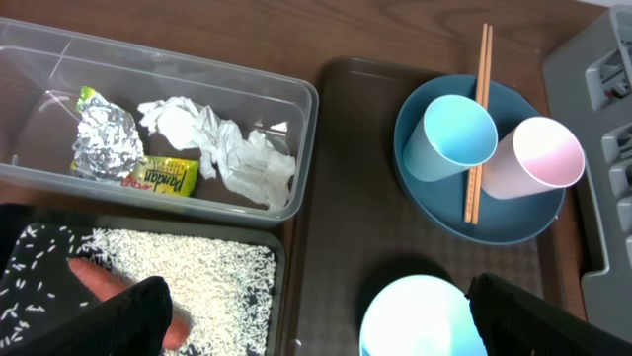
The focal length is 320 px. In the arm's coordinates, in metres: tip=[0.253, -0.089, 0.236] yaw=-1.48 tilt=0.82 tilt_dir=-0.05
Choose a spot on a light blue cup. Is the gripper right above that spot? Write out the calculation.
Light blue cup: pixel (450, 146)
Spot straight below the gripper: (278, 294)
Offset right in the image ≈ 0.184 m
Offset up in the image ≈ 0.160 m
Image right, in the arm's axes = (cos(yaw), sin(yaw)) = (cos(-1.48), sin(-1.48)) = (0.091, -0.996)
Image up, in the arm's axes = (-sin(yaw), cos(yaw)) = (0.996, 0.091)
Move = offset right × image right + offset up × image up = 0.184 × (0.091, -0.996) + 0.160 × (0.996, 0.091) = (0.176, -0.169) m
New position = tip + move = (0.253, -0.089) + (0.176, -0.169) = (0.429, -0.258) m
Distance to move = √(0.176² + (-0.169)²) = 0.244 m
Lined up (within 0.02 m)? 0.244 ≥ 0.02, so no
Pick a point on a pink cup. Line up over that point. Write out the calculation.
Pink cup: pixel (536, 163)
Spot straight below the gripper: (278, 294)
Offset right in the image ≈ 0.278 m
Offset up in the image ≈ 0.141 m
Image right, in the arm's axes = (cos(yaw), sin(yaw)) = (cos(-1.48), sin(-1.48)) = (0.091, -0.996)
Image up, in the arm's axes = (-sin(yaw), cos(yaw)) = (0.996, 0.091)
Move = offset right × image right + offset up × image up = 0.278 × (0.091, -0.996) + 0.141 × (0.996, 0.091) = (0.166, -0.264) m
New position = tip + move = (0.253, -0.089) + (0.166, -0.264) = (0.419, -0.353) m
Distance to move = √(0.166² + (-0.264)²) = 0.312 m
Lined up before moving (within 0.02 m)? 0.312 ≥ 0.02, so no
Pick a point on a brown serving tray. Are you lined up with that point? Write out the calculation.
Brown serving tray: pixel (367, 242)
Spot straight below the gripper: (278, 294)
Offset right in the image ≈ 0.094 m
Offset up in the image ≈ 0.055 m
Image right, in the arm's axes = (cos(yaw), sin(yaw)) = (cos(-1.48), sin(-1.48)) = (0.091, -0.996)
Image up, in the arm's axes = (-sin(yaw), cos(yaw)) = (0.996, 0.091)
Move = offset right × image right + offset up × image up = 0.094 × (0.091, -0.996) + 0.055 × (0.996, 0.091) = (0.063, -0.089) m
New position = tip + move = (0.253, -0.089) + (0.063, -0.089) = (0.316, -0.178) m
Distance to move = √(0.063² + (-0.089)²) = 0.109 m
Lined up (within 0.02 m)? 0.109 ≥ 0.02, so no
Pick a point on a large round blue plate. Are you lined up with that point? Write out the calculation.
Large round blue plate: pixel (514, 219)
Spot straight below the gripper: (278, 294)
Offset right in the image ≈ 0.261 m
Offset up in the image ≈ 0.083 m
Image right, in the arm's axes = (cos(yaw), sin(yaw)) = (cos(-1.48), sin(-1.48)) = (0.091, -0.996)
Image up, in the arm's axes = (-sin(yaw), cos(yaw)) = (0.996, 0.091)
Move = offset right × image right + offset up × image up = 0.261 × (0.091, -0.996) + 0.083 × (0.996, 0.091) = (0.106, -0.252) m
New position = tip + move = (0.253, -0.089) + (0.106, -0.252) = (0.359, -0.341) m
Distance to move = √(0.106² + (-0.252)²) = 0.273 m
Lined up (within 0.02 m)? 0.273 ≥ 0.02, so no
